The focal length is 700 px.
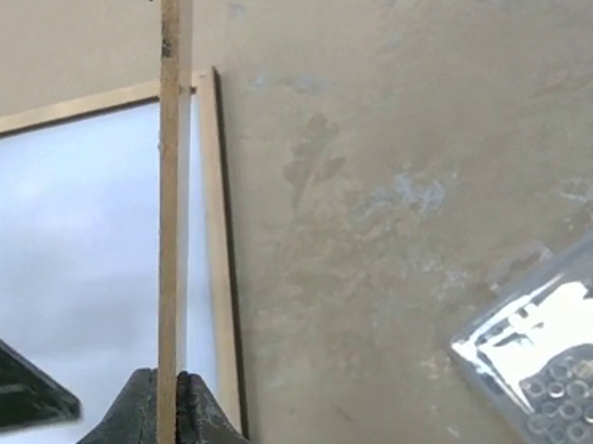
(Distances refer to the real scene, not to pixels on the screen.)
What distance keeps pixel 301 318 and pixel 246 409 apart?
0.255ft

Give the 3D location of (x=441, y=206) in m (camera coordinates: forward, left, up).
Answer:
(0.518, -0.100, 0.010)

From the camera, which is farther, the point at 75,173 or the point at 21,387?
the point at 75,173

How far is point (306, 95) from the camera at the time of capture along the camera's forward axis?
21.97 inches

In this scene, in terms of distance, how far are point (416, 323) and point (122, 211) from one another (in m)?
0.250

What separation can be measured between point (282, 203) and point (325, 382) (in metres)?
0.139

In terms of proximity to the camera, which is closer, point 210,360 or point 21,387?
point 21,387

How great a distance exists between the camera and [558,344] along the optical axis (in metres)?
0.471

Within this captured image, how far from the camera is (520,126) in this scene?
1.710ft

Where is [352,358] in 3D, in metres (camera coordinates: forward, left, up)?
(0.505, -0.038, -0.098)

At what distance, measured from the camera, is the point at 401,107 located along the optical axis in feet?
1.775

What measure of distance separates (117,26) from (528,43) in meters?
0.334

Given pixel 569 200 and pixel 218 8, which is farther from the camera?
pixel 218 8

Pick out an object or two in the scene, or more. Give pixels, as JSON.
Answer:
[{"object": "brown backing board", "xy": [175, 114]}]

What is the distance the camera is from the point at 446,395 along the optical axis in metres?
0.487

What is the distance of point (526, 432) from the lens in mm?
460

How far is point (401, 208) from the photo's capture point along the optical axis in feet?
1.716

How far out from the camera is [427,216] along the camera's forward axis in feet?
1.699
